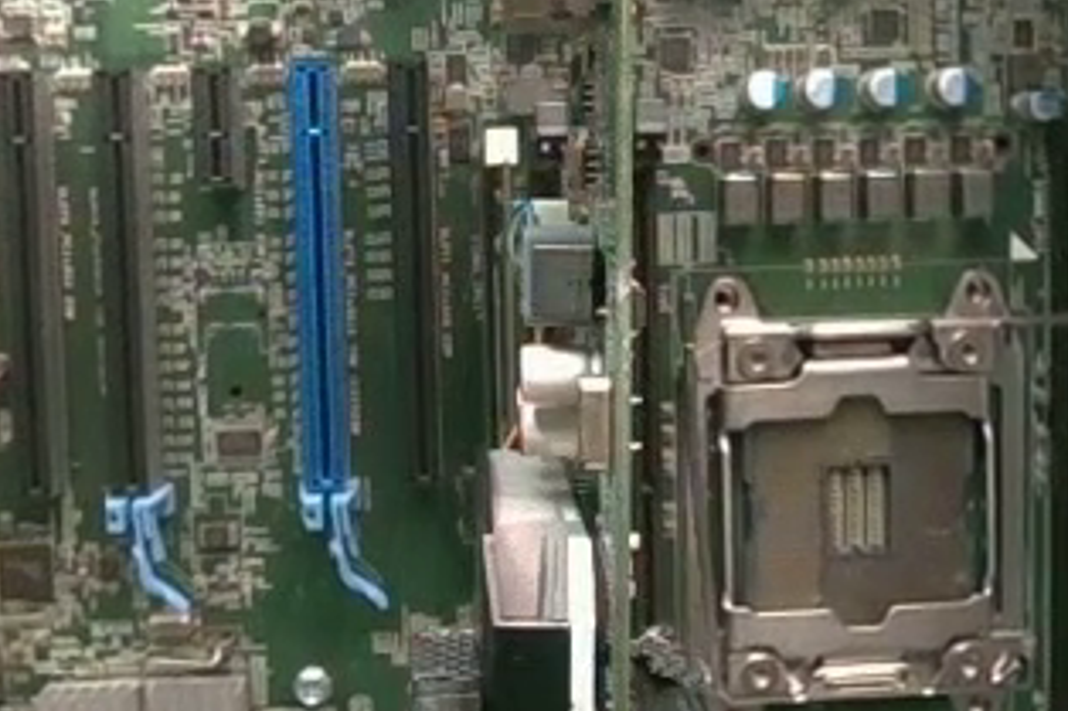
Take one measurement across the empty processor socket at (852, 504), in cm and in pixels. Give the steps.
Physical span ≈ 8.4 cm
Edges: (852, 318), (852, 699)
Apparent span = 699 - 318 = 381 px
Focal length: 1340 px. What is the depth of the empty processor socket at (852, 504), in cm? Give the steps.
Distance from the camera = focal length × physical span / apparent span = 1340 × 8.4 / 381 = 29.5 cm
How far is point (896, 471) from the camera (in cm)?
29.4
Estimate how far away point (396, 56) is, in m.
0.287
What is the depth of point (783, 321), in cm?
29.2
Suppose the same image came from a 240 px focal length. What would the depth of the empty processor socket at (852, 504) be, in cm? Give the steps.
Distance from the camera = focal length × physical span / apparent span = 240 × 8.4 / 381 = 5.3 cm
